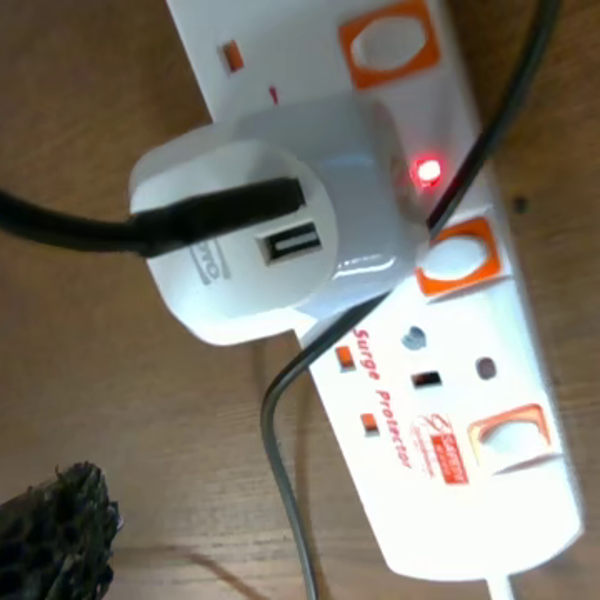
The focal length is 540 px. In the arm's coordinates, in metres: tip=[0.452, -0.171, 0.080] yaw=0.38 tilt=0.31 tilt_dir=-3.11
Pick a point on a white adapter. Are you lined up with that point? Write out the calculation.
White adapter: at (282, 274)
Spot straight below the gripper: (435, 360)
Gap right in the image ~ -0.029 m
Gap up in the image ~ 0.031 m
Image right, in the arm's axes = (cos(yaw), sin(yaw)) = (cos(0.38), sin(0.38)) = (0.929, 0.371)
Image up, in the arm's axes = (-sin(yaw), cos(yaw)) = (-0.371, 0.929)
Move = gap right * image right + gap up * image up = -0.029 * (0.929, 0.371) + 0.031 * (-0.371, 0.929) = (-0.038, 0.018) m
Target = tip + move = (0.452, -0.171) + (-0.038, 0.018) = (0.414, -0.153) m
Length of the move = sqrt((-0.038)**2 + 0.018**2) = 0.042 m
Lined up (within 0.02 m)? 0.042 >= 0.02, so no
